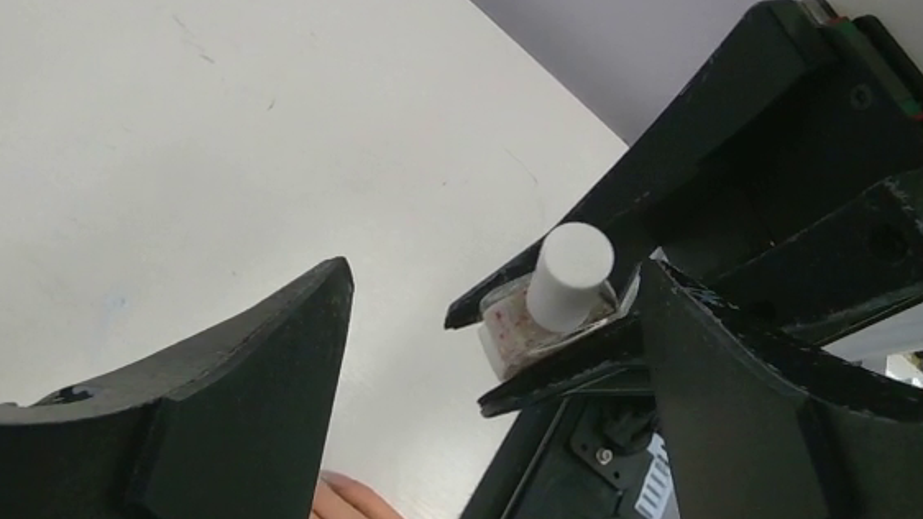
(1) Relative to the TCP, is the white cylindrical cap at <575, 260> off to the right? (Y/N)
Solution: Y
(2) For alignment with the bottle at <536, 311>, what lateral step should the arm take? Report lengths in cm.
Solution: 1.1 to the right
